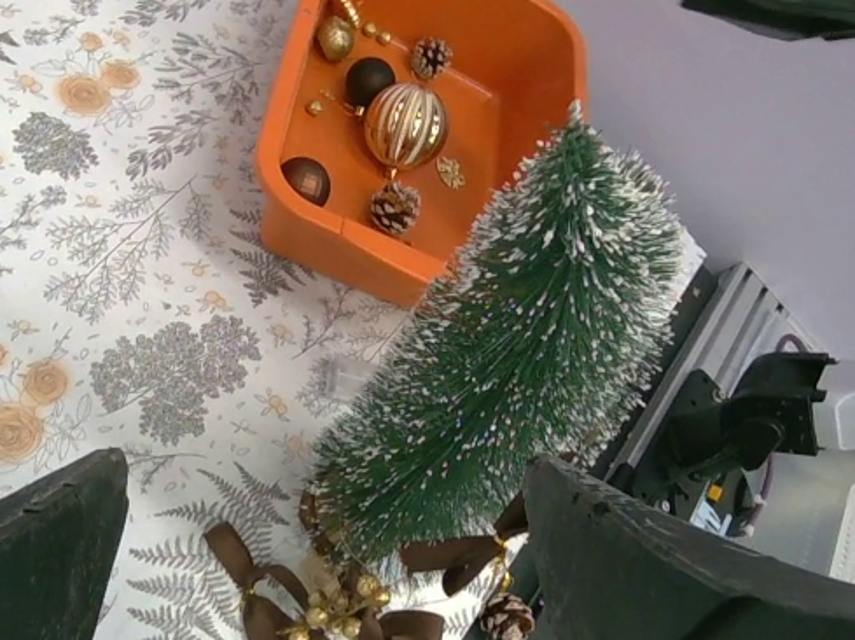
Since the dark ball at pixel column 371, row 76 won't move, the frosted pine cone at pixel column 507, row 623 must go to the left in the image to meet it.
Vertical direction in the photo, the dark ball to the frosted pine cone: down.
